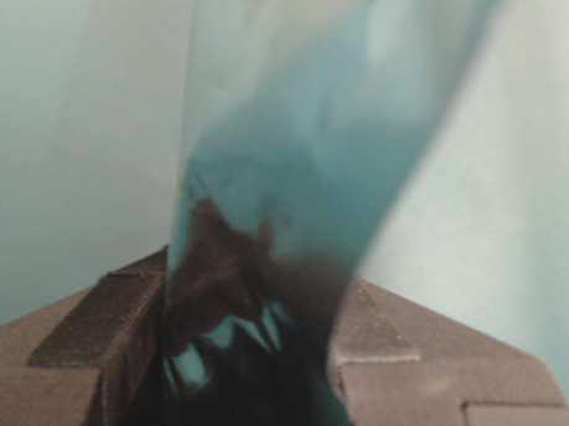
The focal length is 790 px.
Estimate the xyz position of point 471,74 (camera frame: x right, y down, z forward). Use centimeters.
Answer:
(5.5, -4.1, 23.5)

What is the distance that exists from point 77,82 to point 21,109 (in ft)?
0.055

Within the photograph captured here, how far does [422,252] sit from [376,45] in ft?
0.184

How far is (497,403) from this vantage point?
90 millimetres

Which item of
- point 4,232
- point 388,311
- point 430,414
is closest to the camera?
point 430,414

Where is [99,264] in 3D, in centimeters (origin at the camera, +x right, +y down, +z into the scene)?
(-4.3, 1.2, 18.4)

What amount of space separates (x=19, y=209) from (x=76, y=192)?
0.047 feet

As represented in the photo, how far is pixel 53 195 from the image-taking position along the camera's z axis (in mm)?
191

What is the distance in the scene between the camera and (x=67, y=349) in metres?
0.097

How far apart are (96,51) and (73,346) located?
5.37 inches

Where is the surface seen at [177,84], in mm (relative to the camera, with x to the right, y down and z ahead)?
(-29, -35, 216)

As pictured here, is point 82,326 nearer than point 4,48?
Yes

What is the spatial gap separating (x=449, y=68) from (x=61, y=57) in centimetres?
10.9

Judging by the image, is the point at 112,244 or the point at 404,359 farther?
the point at 112,244

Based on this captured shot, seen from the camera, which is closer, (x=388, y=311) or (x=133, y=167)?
(x=388, y=311)

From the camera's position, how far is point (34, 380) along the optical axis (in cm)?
9.0

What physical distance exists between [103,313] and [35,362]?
17 millimetres

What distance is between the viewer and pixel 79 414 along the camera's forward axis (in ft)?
0.280

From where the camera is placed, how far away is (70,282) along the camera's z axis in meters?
0.180

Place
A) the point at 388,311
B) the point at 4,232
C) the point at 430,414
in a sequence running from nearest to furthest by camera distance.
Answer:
the point at 430,414 → the point at 388,311 → the point at 4,232

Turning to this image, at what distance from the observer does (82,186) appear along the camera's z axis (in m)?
0.194

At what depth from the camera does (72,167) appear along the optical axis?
0.196 m

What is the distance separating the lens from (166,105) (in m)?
0.211
